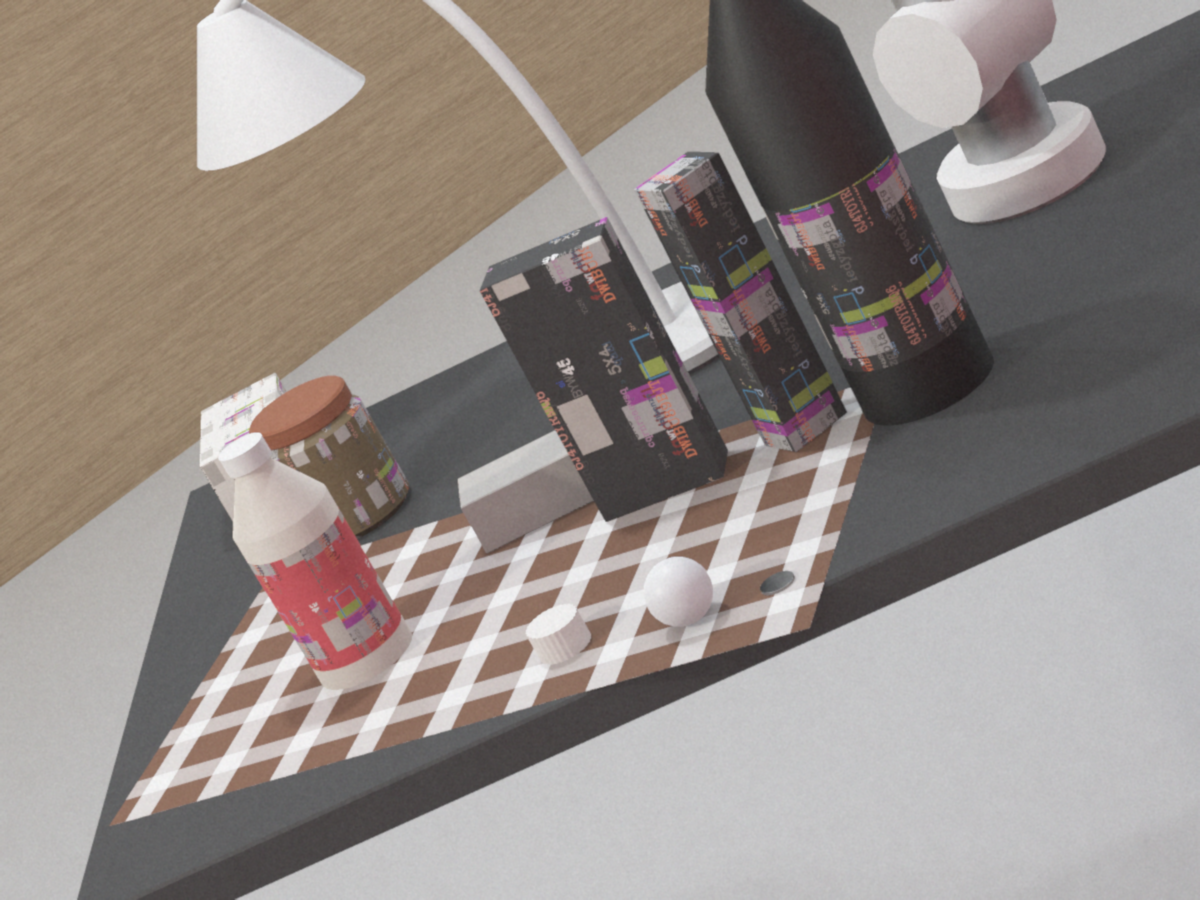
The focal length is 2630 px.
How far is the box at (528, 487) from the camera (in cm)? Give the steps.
Physical size ~ 7.8 cm
Endpoints: (467, 519), (573, 465)
Apparent size = sqrt((573 - 467)**2 + (519 - 465)**2) = 119 px
Depth = focal length * physical size / apparent size = 2630 * 7.8 / 119 = 172.4 cm
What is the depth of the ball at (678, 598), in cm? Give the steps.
Physical size ~ 3.9 cm
Endpoints: (678, 557), (678, 625)
Apparent size = 625 - 557 = 68 px
Depth = focal length * physical size / apparent size = 2630 * 3.9 / 68 = 150.8 cm
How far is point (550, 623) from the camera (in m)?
1.555
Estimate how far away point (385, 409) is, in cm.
208.8
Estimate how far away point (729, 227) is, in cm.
160.7
